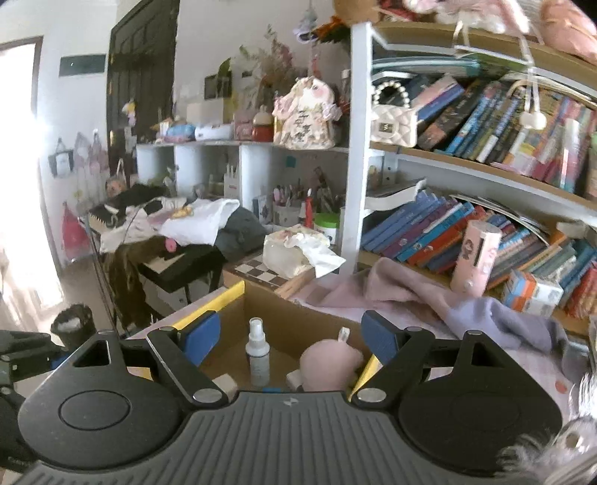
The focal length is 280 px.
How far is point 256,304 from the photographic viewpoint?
44.1 cm

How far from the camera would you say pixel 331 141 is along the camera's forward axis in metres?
0.622

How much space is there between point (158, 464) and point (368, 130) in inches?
24.63

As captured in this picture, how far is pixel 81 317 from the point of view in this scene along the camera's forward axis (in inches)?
42.61

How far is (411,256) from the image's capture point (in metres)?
0.659

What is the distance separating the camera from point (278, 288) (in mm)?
556

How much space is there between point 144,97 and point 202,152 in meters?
0.887

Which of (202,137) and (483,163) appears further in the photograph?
(202,137)

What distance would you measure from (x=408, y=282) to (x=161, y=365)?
0.546 meters

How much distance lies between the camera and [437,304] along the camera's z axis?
1.579 feet

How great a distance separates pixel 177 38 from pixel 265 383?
5.628 feet

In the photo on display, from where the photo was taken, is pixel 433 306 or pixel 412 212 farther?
pixel 412 212

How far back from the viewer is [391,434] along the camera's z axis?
41 millimetres

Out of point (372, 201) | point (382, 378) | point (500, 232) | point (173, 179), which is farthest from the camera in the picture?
point (173, 179)

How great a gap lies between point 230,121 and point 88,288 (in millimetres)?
1743

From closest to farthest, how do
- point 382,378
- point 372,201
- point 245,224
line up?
1. point 382,378
2. point 372,201
3. point 245,224

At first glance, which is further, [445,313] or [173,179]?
[173,179]

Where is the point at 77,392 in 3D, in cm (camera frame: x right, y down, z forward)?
(-5.1, 3.4, 4.5)

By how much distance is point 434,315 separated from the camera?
1.654 feet

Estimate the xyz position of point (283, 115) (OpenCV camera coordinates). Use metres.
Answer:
(-0.014, -0.325, 0.624)

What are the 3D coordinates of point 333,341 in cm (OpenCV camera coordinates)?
(5.9, 12.4, 35.5)

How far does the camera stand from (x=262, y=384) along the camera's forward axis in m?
0.379

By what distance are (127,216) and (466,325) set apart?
39.74 inches
